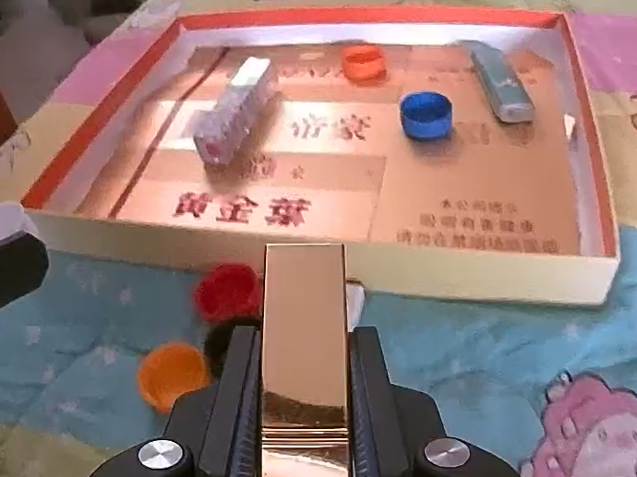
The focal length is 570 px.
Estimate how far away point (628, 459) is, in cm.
17.0
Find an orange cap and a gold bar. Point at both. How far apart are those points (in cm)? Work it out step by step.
Orange cap: pixel (173, 370), depth ~ 22.6 cm
Gold bar: pixel (301, 416), depth ~ 9.7 cm
Gap in the image plane ~ 6.5 cm
Depth gap = 22.6 - 9.7 = 12.9 cm
Distance = sqrt(gap in the image plane**2 + depth gap**2) = sqrt(6.5**2 + 12.9**2) = 14.4 cm
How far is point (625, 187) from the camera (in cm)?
27.1
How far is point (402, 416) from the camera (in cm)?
8.5
